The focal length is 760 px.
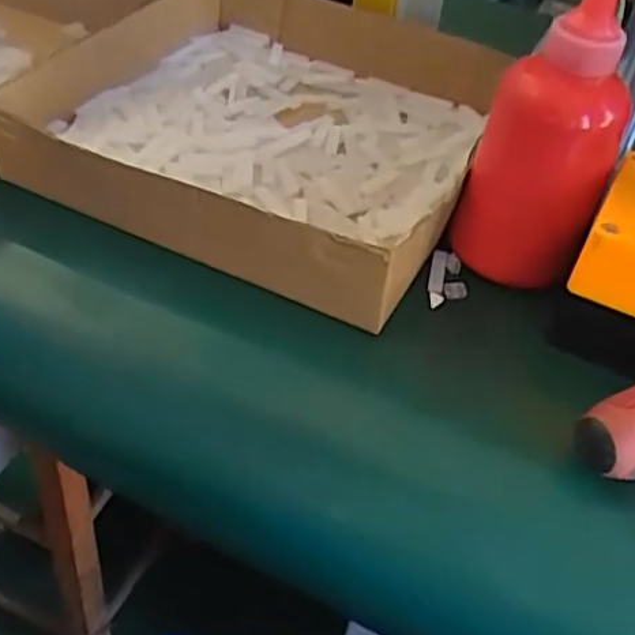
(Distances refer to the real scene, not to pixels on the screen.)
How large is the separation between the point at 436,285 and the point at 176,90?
0.21 meters

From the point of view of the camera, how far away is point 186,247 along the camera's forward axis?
357 mm

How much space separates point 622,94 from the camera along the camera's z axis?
327 mm

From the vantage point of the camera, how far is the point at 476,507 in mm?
303

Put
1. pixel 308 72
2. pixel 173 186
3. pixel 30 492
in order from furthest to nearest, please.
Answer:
pixel 30 492, pixel 308 72, pixel 173 186

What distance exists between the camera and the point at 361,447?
1.067ft

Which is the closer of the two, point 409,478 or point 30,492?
point 409,478

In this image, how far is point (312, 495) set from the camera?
319 millimetres

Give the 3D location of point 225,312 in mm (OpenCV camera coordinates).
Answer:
(-42, -2, 349)

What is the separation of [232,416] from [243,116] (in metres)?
0.21

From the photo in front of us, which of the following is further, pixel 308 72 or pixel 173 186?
pixel 308 72

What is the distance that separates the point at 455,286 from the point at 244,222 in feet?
0.35

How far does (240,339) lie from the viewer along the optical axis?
0.34 m

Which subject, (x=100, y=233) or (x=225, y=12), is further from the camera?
(x=225, y=12)

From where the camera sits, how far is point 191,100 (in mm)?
459

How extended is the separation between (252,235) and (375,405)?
3.59 inches

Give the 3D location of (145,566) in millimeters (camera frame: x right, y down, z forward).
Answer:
(-213, 307, 936)

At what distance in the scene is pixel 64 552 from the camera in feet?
2.72

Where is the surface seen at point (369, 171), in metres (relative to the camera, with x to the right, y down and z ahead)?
(0.030, -0.084, 0.437)

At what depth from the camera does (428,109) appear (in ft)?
1.60

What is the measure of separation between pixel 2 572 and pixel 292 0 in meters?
1.06

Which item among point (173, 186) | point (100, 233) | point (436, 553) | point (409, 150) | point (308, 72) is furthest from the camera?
point (308, 72)

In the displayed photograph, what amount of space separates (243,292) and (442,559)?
14.6 cm
